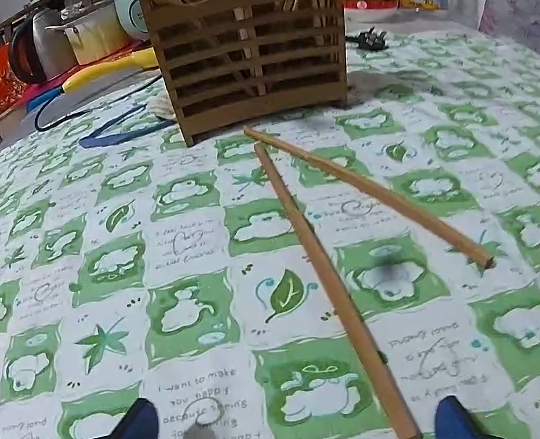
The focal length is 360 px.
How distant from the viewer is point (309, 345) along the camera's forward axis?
5.27 inches

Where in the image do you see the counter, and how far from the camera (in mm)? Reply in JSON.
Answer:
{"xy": [203, 313], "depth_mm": 155}

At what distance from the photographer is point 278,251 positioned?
0.176 m

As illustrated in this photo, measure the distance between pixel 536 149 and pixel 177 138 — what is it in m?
0.288

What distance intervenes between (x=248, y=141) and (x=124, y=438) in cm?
22.5

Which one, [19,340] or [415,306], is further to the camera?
[19,340]

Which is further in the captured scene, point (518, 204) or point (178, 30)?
point (178, 30)

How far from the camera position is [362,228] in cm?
18.0

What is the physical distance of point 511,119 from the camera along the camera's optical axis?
25.8cm

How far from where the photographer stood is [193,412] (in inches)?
4.68

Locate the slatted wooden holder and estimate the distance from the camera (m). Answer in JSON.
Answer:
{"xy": [247, 57], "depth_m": 0.259}

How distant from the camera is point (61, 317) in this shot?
167 mm

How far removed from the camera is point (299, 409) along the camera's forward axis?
0.374ft

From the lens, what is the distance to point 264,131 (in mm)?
279

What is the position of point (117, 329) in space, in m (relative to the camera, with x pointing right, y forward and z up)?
(-0.074, 0.155, -0.049)

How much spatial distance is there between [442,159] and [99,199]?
0.240 metres

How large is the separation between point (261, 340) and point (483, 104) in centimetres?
29.1

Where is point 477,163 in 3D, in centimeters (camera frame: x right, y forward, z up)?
(13.5, 21.1, 4.4)

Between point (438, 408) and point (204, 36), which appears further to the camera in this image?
point (204, 36)
